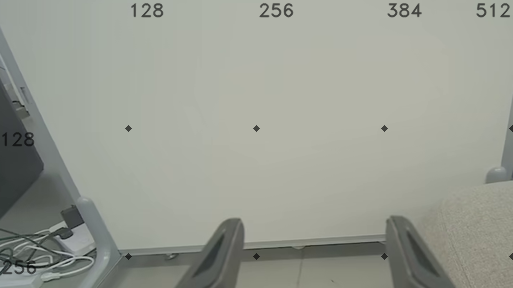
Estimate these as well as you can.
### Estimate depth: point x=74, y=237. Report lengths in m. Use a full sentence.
Along the camera's viewing axis, point x=74, y=237 is 1.174 meters out.

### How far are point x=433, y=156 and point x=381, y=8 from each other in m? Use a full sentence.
distance from point x=433, y=156 to point x=381, y=8 is roughly 0.313 meters

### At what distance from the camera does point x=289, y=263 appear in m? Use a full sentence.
From the viewpoint of this photo, point x=289, y=263 is 0.884 meters away.

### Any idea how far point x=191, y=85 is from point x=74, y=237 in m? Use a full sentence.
A string stretched from point x=191, y=85 to point x=74, y=237 would measure 0.755 meters.

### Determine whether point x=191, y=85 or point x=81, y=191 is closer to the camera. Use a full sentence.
Looking at point x=191, y=85 and point x=81, y=191, what sits nearer the lens is point x=191, y=85.

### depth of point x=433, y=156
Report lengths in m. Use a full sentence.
Along the camera's viewing axis, point x=433, y=156 is 0.702 meters out.

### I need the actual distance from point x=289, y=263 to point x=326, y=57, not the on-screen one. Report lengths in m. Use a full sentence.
In the real scene, point x=289, y=263 and point x=326, y=57 are separated by 0.522 meters, point to point.

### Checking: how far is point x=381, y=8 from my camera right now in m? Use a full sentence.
The camera's distance to point x=381, y=8 comes out to 0.619 meters.

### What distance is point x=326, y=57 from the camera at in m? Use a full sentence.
From the viewpoint of this photo, point x=326, y=57 is 0.667 meters away.

